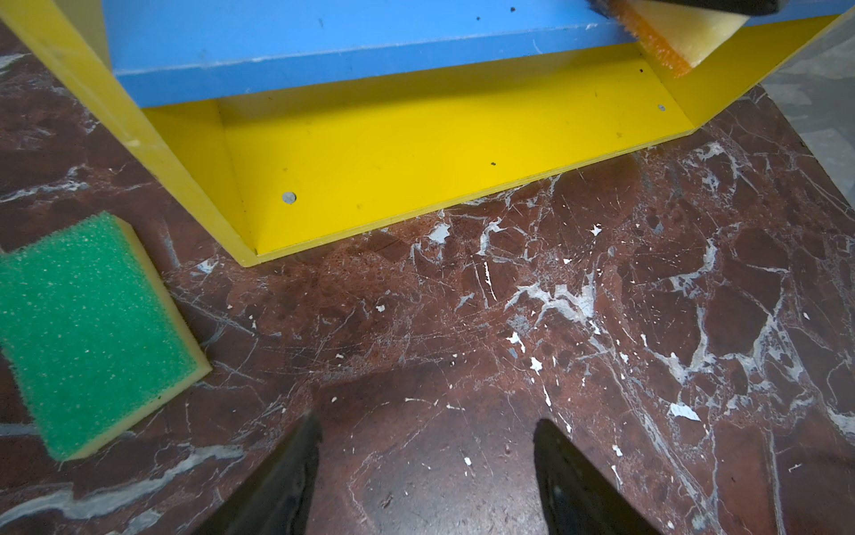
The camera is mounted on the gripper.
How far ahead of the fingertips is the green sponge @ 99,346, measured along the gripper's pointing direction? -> About 2.8 inches.
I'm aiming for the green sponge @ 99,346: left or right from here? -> Left.
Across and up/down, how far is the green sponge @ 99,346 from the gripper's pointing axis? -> 7.1 inches left / 0.9 inches down.
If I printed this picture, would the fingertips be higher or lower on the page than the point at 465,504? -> Higher.
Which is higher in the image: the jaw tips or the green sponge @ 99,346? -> The green sponge @ 99,346.
